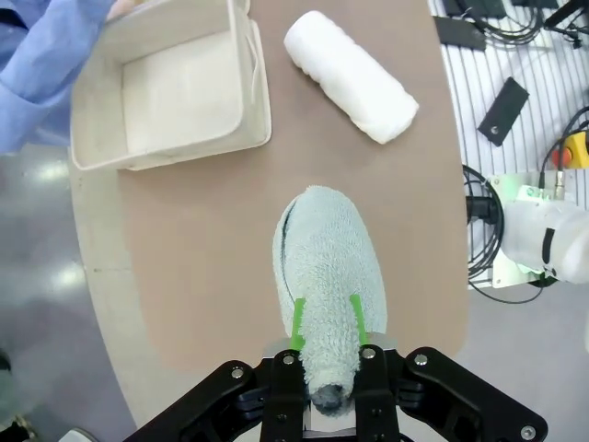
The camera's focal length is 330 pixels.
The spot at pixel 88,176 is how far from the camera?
158.7 cm
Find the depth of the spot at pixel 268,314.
55.8 cm
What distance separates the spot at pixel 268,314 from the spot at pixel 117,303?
147.2 cm
